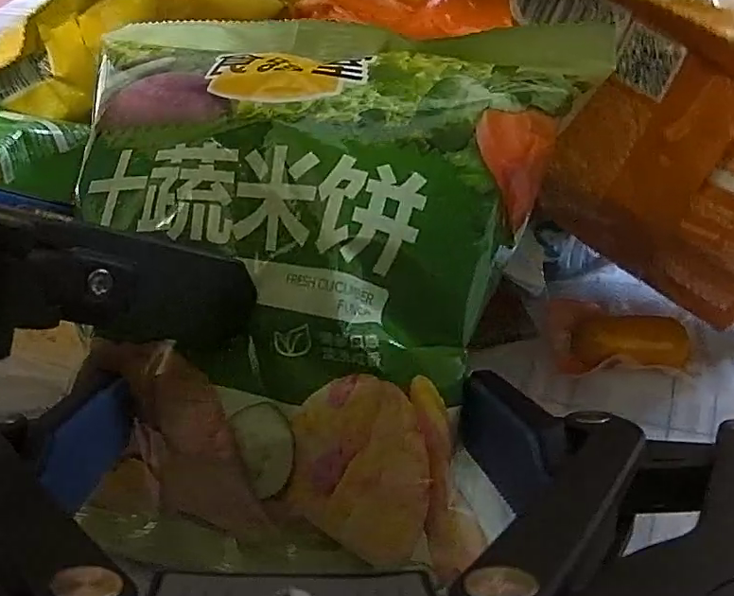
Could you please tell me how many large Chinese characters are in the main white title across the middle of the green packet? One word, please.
Four

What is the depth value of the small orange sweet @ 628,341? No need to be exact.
0.22 metres, roughly.

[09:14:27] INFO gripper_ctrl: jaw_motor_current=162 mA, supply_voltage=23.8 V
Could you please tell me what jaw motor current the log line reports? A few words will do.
162 mA

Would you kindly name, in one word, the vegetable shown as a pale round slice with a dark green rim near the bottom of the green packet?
Cucumber

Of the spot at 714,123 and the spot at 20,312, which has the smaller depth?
That's the spot at 20,312.

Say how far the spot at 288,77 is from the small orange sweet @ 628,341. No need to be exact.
My estimate is 0.14 metres.

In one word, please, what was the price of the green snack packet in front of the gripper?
Unknown

